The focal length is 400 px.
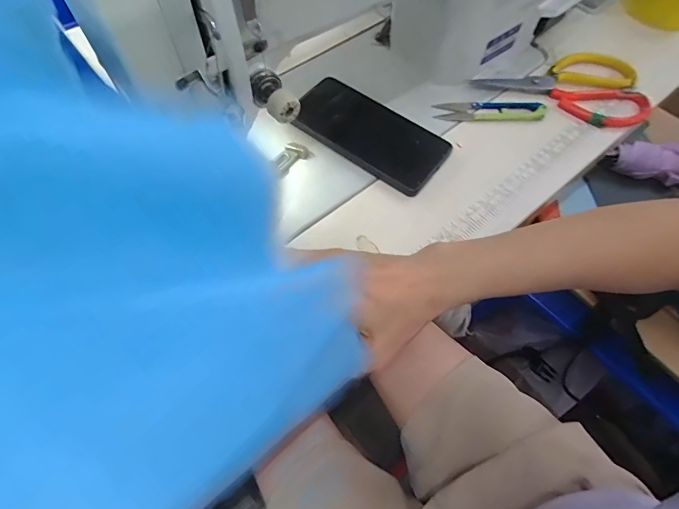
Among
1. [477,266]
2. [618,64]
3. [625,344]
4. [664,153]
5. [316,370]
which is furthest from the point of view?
[664,153]

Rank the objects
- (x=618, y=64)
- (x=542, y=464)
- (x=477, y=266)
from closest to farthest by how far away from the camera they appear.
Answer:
(x=477, y=266) < (x=542, y=464) < (x=618, y=64)

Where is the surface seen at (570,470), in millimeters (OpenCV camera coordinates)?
(241, 226, 421)

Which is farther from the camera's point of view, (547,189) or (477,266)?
(547,189)

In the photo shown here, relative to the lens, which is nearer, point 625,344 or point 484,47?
point 484,47

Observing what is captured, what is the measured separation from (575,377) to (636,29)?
0.55 metres

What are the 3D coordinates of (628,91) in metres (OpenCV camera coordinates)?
(0.330, -0.186, 0.462)

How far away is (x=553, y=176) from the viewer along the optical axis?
1.363 ft

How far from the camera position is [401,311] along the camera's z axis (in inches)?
10.56

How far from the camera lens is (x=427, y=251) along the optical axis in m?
0.29

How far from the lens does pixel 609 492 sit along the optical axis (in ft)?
1.27

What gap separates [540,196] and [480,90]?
5.88 inches

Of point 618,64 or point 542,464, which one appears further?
point 618,64

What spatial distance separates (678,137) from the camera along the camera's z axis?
75.3cm

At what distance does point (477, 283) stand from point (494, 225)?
0.12m

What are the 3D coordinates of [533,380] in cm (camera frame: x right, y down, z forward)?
(35.0, 22.7, 73.0)

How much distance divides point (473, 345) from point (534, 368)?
121 millimetres

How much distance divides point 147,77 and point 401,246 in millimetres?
254

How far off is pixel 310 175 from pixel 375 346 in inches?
7.75

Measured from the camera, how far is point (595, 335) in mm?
580

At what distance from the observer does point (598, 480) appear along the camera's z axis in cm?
41.7

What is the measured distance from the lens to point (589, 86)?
18.74 inches

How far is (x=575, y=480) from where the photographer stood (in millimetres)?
416
